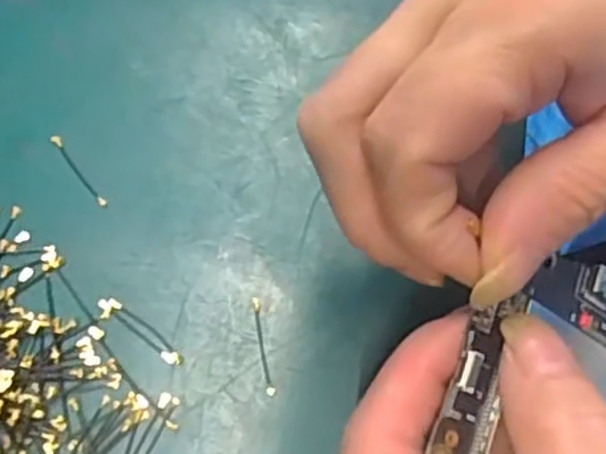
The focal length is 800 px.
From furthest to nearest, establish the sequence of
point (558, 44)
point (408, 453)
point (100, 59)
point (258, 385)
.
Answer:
point (100, 59)
point (258, 385)
point (408, 453)
point (558, 44)

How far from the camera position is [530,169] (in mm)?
154

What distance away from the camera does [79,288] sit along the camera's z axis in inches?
9.00

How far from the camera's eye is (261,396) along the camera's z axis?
0.734ft

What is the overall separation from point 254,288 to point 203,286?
15mm

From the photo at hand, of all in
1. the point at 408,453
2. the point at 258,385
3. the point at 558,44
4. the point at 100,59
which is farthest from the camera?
the point at 100,59

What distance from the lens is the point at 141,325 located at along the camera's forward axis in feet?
0.745

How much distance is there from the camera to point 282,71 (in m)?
0.247

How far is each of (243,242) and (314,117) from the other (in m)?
0.083

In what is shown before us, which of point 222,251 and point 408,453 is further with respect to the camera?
point 222,251

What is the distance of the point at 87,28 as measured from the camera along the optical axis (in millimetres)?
252

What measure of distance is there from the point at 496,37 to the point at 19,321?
15.5 cm

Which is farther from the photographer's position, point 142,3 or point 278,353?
point 142,3

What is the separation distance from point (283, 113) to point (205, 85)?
2.6 centimetres

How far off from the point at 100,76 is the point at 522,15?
0.151m

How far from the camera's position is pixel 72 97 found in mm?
245

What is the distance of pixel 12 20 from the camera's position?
0.823 ft

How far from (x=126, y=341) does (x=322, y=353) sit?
0.181 feet

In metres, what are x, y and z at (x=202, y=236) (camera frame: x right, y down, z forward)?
(-0.029, 0.003, 0.233)

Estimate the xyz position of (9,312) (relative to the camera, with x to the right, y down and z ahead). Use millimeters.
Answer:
(-82, 24, 225)

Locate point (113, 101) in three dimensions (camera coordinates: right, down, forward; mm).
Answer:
(-58, -39, 246)

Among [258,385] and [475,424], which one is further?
[258,385]

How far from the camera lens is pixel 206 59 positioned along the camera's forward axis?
249mm
